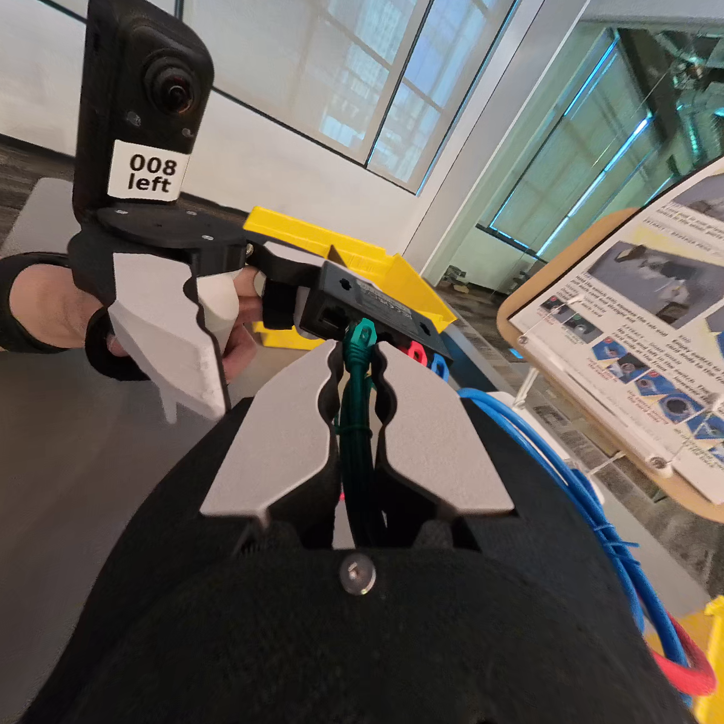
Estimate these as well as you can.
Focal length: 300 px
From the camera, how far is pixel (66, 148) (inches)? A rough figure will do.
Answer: 76 inches
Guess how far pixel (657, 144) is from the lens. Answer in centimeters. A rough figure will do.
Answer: 446 centimeters
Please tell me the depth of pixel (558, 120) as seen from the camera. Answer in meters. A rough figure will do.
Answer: 3.48 meters
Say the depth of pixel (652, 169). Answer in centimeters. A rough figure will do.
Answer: 482 centimeters
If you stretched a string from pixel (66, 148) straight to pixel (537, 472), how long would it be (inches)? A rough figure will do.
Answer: 119 inches
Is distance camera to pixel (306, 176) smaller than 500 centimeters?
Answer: yes
